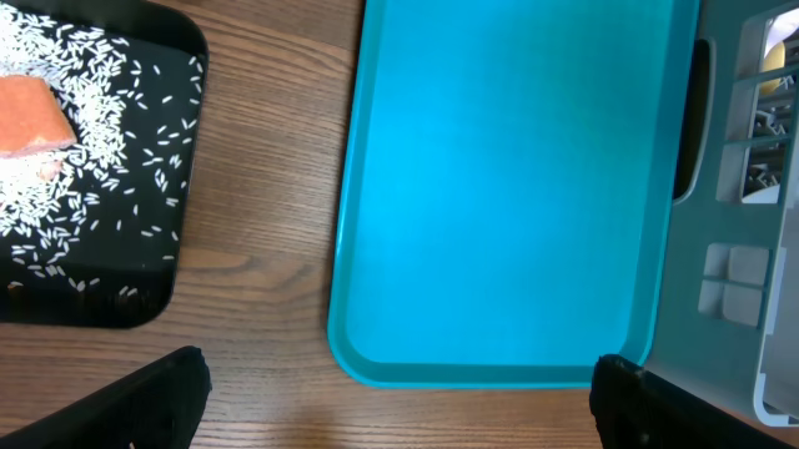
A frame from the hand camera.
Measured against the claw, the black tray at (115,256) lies left.
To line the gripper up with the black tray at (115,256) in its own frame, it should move 18.4cm left and 6.0cm down.
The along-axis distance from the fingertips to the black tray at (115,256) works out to 15.3cm.
